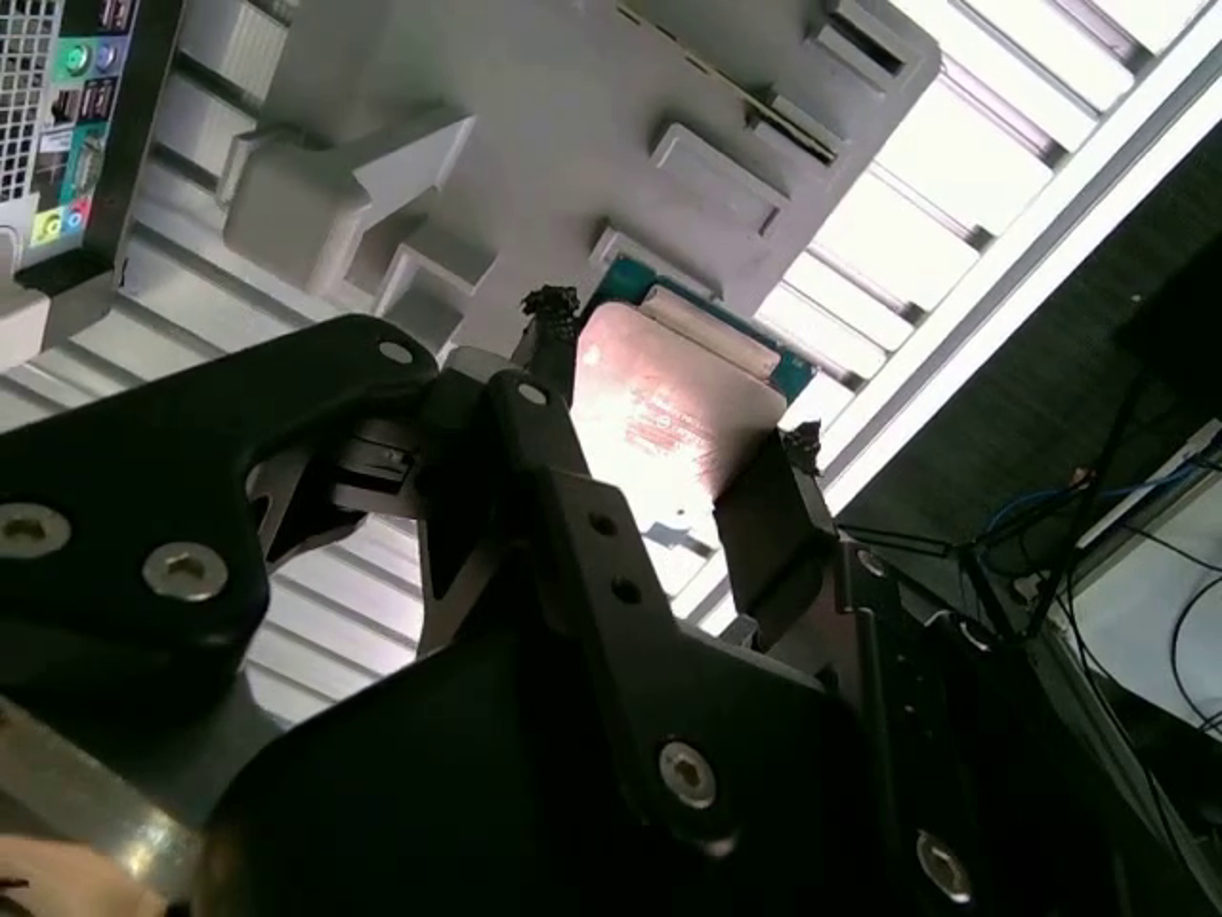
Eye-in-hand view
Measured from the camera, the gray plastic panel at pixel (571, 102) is 29.6 centimetres away.
